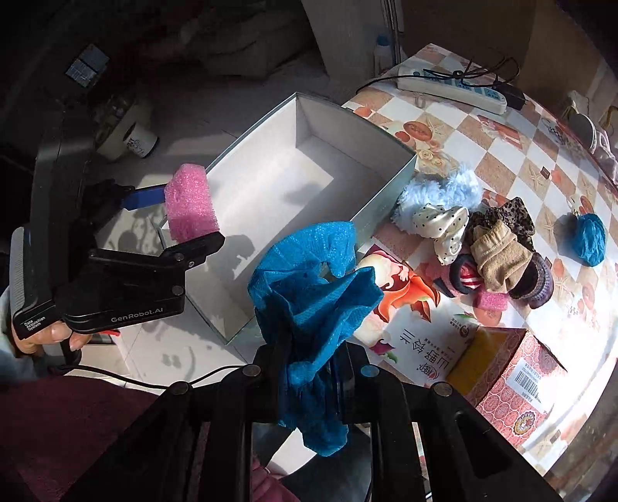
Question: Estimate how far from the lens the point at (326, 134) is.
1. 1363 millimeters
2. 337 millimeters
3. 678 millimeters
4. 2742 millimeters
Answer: 2. 337 millimeters

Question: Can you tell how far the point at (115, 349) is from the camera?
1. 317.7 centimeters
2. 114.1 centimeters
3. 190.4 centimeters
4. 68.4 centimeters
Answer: 2. 114.1 centimeters

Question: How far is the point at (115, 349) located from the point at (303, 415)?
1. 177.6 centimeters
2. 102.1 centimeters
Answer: 1. 177.6 centimeters

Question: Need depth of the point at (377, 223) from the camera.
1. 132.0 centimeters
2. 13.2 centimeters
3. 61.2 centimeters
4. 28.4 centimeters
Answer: 4. 28.4 centimeters

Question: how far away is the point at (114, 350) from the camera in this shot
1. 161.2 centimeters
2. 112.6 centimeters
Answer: 2. 112.6 centimeters

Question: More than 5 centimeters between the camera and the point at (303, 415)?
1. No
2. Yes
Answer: 2. Yes

